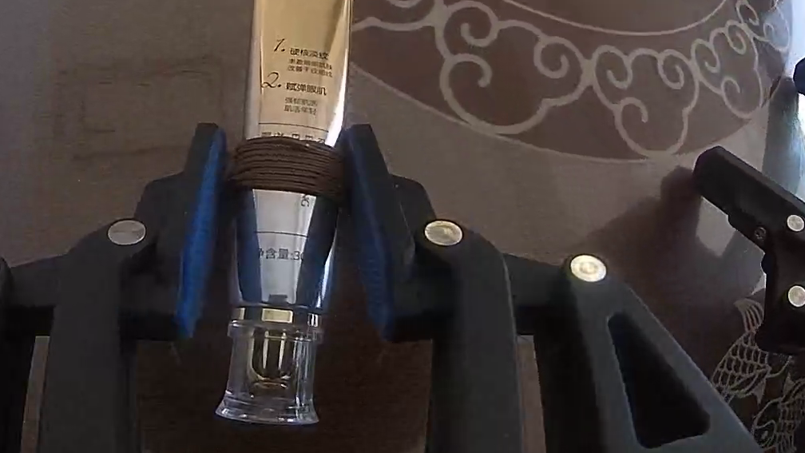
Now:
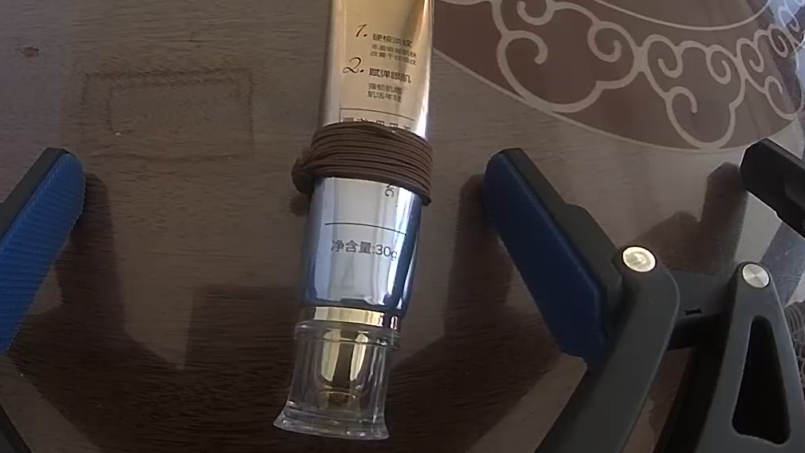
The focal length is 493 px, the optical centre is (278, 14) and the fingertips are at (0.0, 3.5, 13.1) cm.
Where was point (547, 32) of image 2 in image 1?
[491, 53]
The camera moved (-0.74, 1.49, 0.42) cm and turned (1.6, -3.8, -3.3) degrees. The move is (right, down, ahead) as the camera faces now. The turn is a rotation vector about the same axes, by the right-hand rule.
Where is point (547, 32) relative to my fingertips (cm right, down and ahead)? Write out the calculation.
Same point in image 1: (491, 53)
Lens distortion: significant, but it mostly cancels in the depth
With the camera's turn undone = (491, 53) rotated by (-1.6, 3.8, 3.3) degrees = (529, 82)
Parallax in y = 82 − 32 = 50 px
Pixels from centre = 82 − 14 = 68 px
Depth = (focal length × move down − pixels from centre × move ahead) / parallax = (493 × 1.49 − 68 × 0.42) / 50 = (734.57 − 28.56) / 50 = 706.01 / 50 = 14.1 cm
Right of the camera ≈ 8.6 cm
Down from the camera ≈ 0.6 cm
From the fingertips = (right, down, depth) − fingertips = (8.6, 0.6, 14.1) − (0.0, 3.5, 13.1) = (8.6, -2.9, 1.0) cm
Between the fingers? no
